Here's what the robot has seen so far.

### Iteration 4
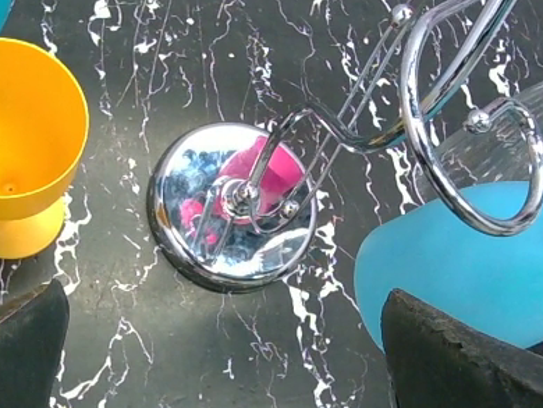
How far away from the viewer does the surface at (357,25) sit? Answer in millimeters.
~582 mm.

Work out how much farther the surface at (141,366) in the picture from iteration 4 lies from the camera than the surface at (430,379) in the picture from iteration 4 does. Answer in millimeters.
~286 mm.


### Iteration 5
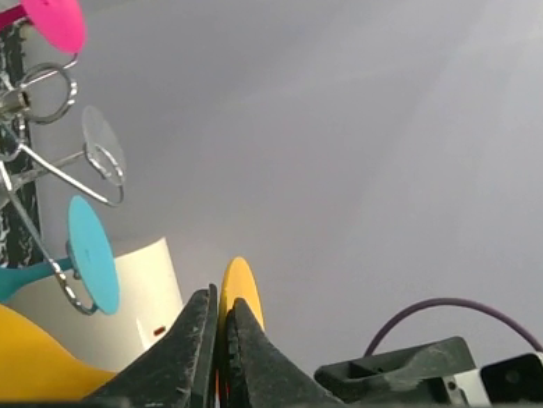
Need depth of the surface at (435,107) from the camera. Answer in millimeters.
~853 mm.

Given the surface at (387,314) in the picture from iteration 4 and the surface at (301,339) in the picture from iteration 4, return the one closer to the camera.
The surface at (387,314) in the picture from iteration 4.

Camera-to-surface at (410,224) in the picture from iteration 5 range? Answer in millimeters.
~827 mm.


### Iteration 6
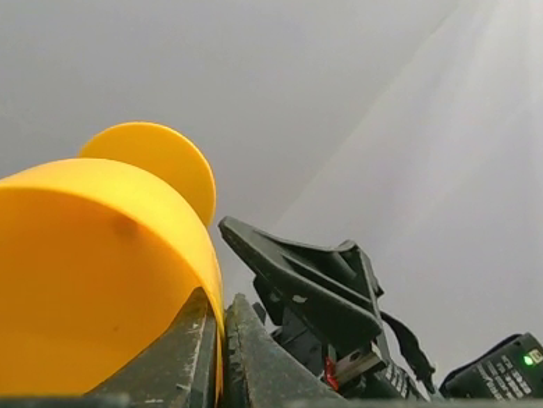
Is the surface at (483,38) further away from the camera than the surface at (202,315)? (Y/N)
Y.

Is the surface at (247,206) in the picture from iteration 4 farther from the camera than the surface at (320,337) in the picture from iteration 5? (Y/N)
N.

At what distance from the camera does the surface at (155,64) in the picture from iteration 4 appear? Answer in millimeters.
~478 mm.

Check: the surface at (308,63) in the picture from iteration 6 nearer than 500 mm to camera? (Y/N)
N.

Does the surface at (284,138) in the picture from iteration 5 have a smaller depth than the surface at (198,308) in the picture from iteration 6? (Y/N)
N.

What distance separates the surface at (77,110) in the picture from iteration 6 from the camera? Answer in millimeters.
~770 mm.

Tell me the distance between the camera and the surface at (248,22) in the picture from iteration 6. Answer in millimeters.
~831 mm.

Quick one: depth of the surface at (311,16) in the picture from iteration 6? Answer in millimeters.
~880 mm.

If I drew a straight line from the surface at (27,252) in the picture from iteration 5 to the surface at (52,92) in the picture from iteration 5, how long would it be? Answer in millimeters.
~327 mm.

